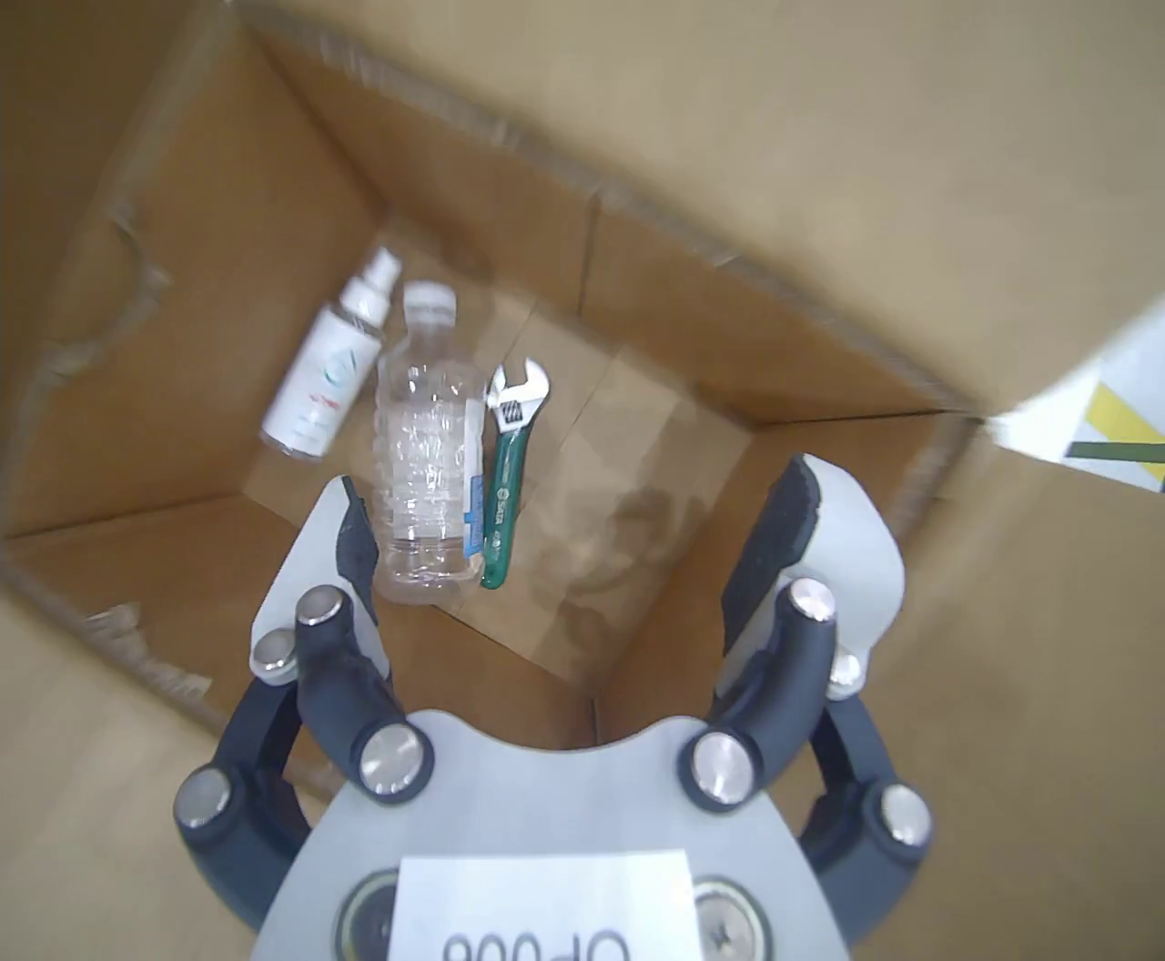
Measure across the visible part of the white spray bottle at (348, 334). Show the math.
Physical size ~ 13.7 cm
Edge pixels: (285, 453), (391, 254)
Apparent size = sqrt((391 - 285)**2 + (453 - 254)**2) = 225 px
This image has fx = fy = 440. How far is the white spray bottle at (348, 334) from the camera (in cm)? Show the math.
Distance = focal length * physical size / apparent size = 440 * 13.7 / 225 = 26.8 cm
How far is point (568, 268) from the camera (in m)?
0.211
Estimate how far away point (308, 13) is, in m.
0.126
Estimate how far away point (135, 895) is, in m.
0.123
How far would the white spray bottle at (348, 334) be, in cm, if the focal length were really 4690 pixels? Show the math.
Distance = focal length * physical size / apparent size = 4690 * 13.7 / 225 = 285.6 cm
